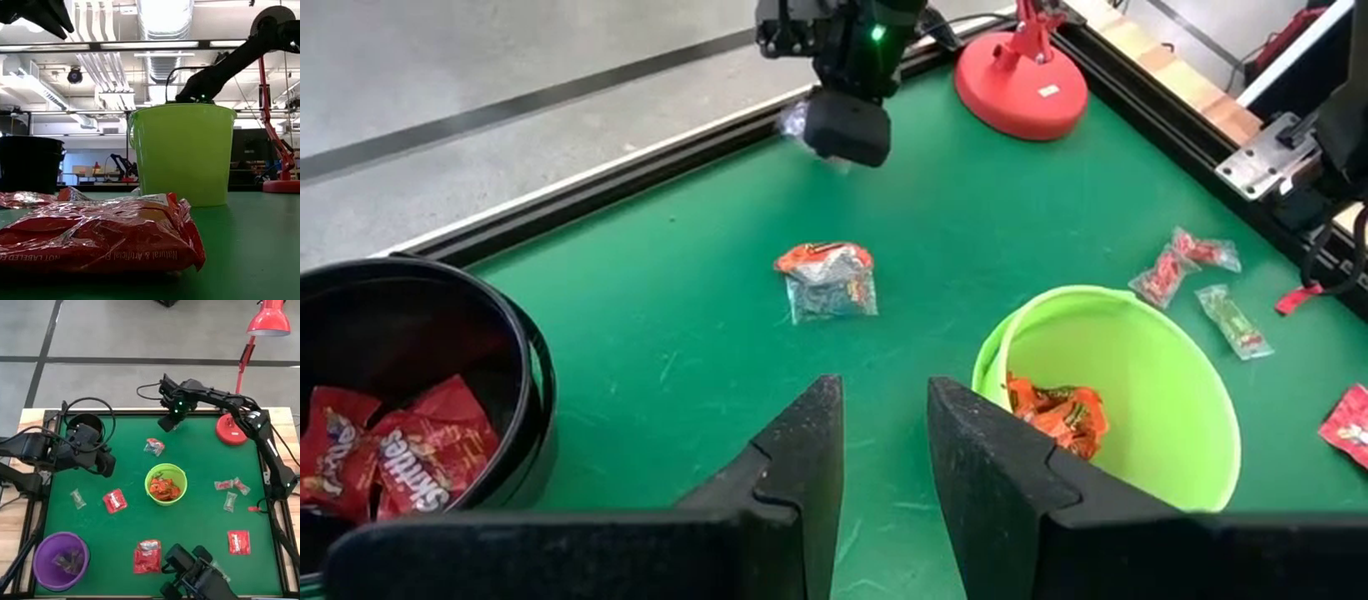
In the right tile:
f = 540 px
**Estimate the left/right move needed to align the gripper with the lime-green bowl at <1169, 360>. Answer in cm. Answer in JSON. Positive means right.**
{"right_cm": 20}

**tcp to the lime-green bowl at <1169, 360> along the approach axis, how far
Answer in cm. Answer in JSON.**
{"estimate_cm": 21}

